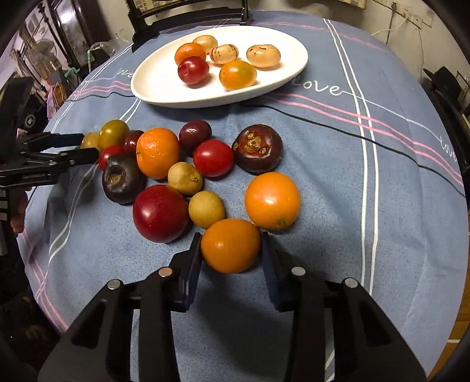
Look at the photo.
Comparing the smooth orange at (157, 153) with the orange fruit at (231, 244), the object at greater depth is the smooth orange.
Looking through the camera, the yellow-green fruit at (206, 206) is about 12.0 cm away.
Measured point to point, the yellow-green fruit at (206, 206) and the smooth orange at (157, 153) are 5.8 cm apart.
